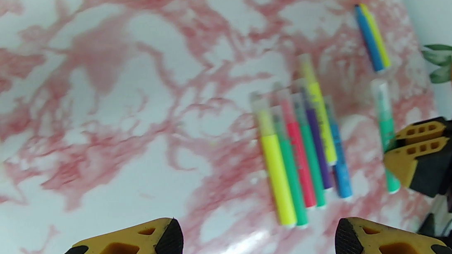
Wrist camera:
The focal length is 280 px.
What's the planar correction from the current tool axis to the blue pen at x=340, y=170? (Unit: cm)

right: 11.2 cm; down: 14.0 cm

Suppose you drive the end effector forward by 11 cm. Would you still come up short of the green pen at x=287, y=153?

yes

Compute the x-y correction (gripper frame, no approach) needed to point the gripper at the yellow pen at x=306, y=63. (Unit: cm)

right: 7.2 cm; down: 3.1 cm

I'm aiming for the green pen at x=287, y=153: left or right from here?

right

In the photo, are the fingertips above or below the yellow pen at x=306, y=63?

below

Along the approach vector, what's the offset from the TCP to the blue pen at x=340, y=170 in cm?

17.3 cm

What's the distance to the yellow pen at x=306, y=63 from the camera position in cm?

32.0 cm

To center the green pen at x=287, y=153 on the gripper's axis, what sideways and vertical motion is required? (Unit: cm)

right: 4.1 cm; down: 9.1 cm

